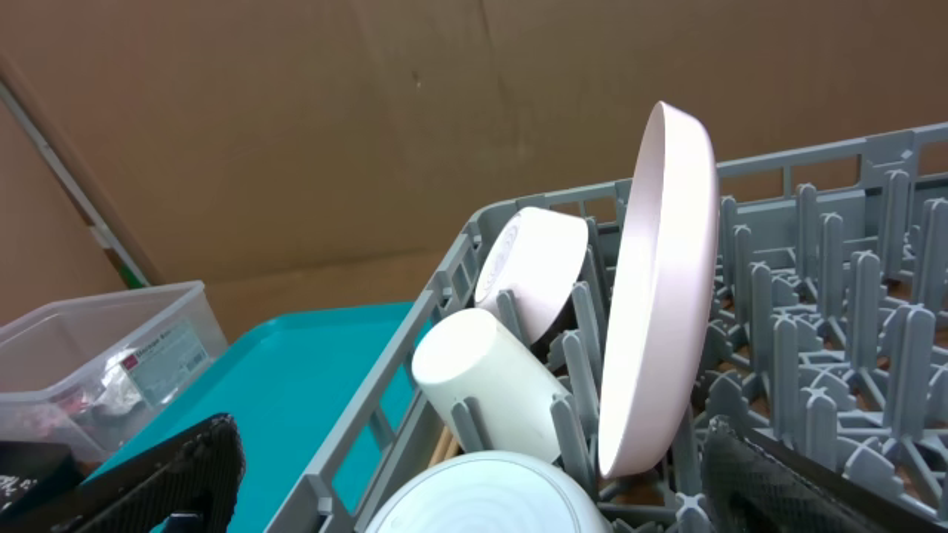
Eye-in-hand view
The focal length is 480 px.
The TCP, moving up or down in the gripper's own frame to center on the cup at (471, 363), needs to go 3.2 in down.
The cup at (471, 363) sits 6.3 in from the gripper's fingertips.
